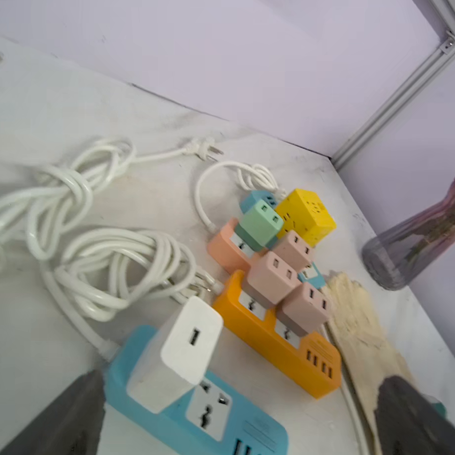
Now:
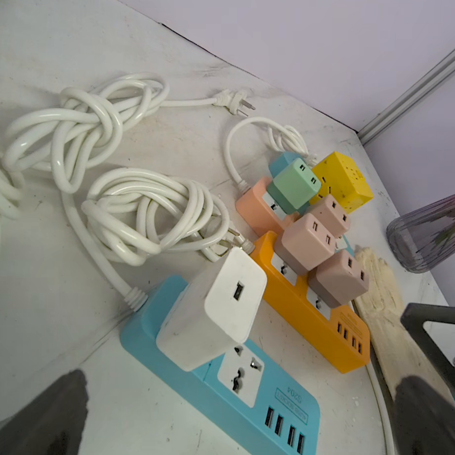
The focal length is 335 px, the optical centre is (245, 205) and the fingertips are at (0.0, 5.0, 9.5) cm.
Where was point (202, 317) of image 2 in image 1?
[160, 365]
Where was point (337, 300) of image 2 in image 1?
[304, 329]
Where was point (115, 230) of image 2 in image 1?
[82, 292]
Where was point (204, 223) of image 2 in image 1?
[172, 270]
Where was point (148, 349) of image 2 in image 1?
[120, 395]
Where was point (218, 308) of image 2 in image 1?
[174, 355]
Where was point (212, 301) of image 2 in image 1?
[168, 350]
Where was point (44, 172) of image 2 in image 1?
[22, 243]
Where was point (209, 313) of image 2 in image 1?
[165, 361]
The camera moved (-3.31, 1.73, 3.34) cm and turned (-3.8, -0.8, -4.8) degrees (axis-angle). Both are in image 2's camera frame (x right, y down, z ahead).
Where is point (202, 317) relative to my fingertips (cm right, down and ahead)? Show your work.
Same point in image 1: (160, 365)
Lens distortion: small
Without the rotation = (160, 365) rotated by (3.8, 0.8, 4.8) degrees = (156, 331)
Disparity in x = 156 − 202 = -46 px
Pixels from centre = 156 − 245 = -89 px
Depth = (focal length × move right − pixels from centre × move ahead) ÷ disparity = (335 × (-3.31) − (-89) × 3.34) ÷ (-46) = (-1108.85 − (-297.26)) ÷ (-46) = -811.59 ÷ (-46) = 17.6 cm
Right of the camera ≈ -2.3 cm
Down from the camera ≈ 5.6 cm
Offset = (right, down, depth) − fingertips = (-2.3, 5.6, 17.6) − (0.0, 5.0, 9.5) = (-2.3, 0.6, 8.1) cm
If I closed now, would that point be between the fingertips? no
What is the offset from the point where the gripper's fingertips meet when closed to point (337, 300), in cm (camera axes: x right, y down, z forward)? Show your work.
Same point in image 1: (304, 329)
Lens distortion: small
Without the rotation = (304, 329) rotated by (3.8, 0.8, 4.8) degrees = (298, 309)
Disparity in x = 298 − 337 = -39 px
Pixels from centre = 298 − 245 = 53 px
Depth = (focal length × move right − pixels from centre × move ahead) ÷ disparity = (335 × (-3.31) − 53 × 3.34) ÷ (-39) = (-1108.85 − 177.02) ÷ (-39) = -1285.87 ÷ (-39) = 33.0 cm
Right of the camera ≈ 9.1 cm
Down from the camera ≈ 8.8 cm
Offset = (right, down, depth) − fingertips = (9.1, 8.8, 33.0) − (0.0, 5.0, 9.5) = (9.1, 3.8, 23.5) cm
If I closed now, would that point be between the fingertips? no
